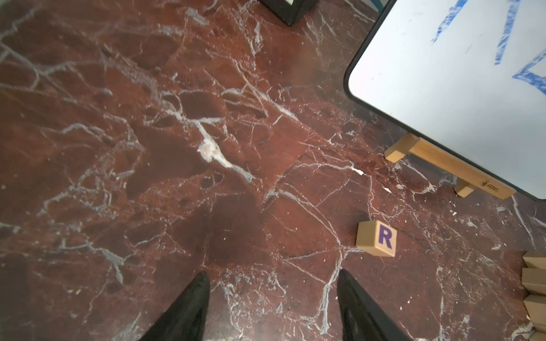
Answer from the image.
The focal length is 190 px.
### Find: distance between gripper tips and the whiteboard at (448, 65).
26.7 centimetres.

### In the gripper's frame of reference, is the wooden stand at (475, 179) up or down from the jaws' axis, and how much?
4.5 centimetres down.

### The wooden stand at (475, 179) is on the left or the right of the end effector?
Right.

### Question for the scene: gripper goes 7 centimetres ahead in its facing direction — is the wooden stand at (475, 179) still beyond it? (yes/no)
Yes.

